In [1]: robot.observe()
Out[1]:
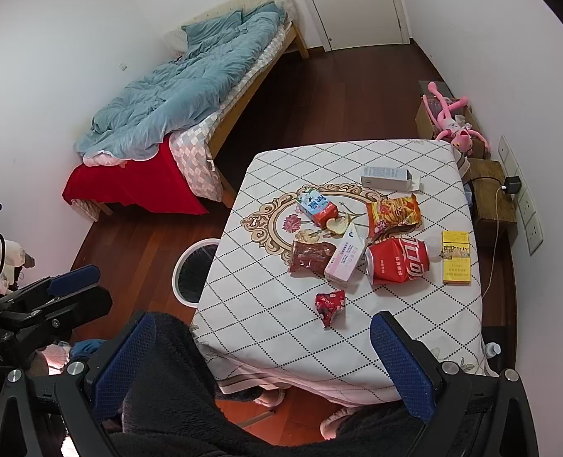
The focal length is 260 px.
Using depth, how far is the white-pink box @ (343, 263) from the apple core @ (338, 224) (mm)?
103 mm or so.

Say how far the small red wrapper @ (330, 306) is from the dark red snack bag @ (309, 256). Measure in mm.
112 mm

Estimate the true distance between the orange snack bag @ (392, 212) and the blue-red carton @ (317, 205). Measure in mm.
roughly 156 mm

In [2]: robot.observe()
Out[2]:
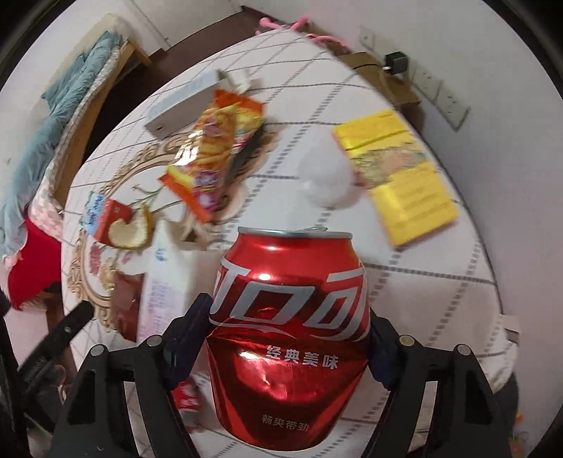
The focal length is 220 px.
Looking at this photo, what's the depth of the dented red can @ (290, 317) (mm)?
About 77 mm.

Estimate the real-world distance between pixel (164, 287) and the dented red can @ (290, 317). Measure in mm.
Just about 96 mm.

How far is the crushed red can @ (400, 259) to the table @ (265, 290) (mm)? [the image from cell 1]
The distance is about 264 mm.

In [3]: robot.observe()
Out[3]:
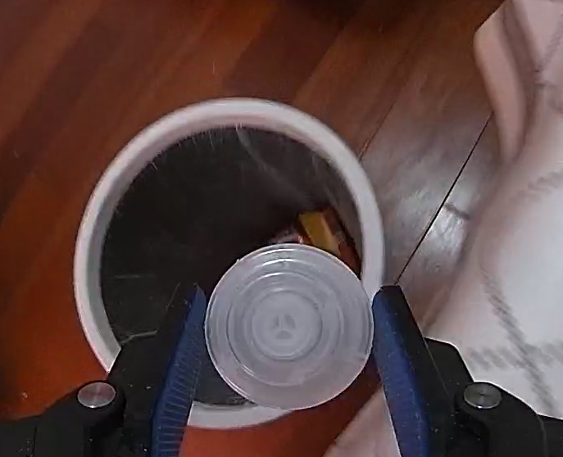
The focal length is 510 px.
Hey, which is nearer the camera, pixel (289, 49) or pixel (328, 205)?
Pixel (328, 205) is closer.

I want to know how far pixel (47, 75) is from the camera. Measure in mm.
Somewhere near 858 mm.

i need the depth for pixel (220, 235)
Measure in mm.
The depth is 543 mm.

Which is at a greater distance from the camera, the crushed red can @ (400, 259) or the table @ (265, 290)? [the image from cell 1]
The table is the farther one.

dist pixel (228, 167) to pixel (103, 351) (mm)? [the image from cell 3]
I'd say 200 mm.

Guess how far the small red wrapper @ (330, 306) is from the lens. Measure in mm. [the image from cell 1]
402 mm, roughly.

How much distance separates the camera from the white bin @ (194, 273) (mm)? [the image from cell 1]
917 mm or so.

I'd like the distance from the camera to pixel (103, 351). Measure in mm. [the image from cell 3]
Pixel (103, 351) sits about 373 mm away.

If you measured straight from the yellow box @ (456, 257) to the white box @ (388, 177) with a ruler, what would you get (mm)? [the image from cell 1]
222 mm

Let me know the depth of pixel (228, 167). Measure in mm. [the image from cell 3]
Approximately 462 mm.

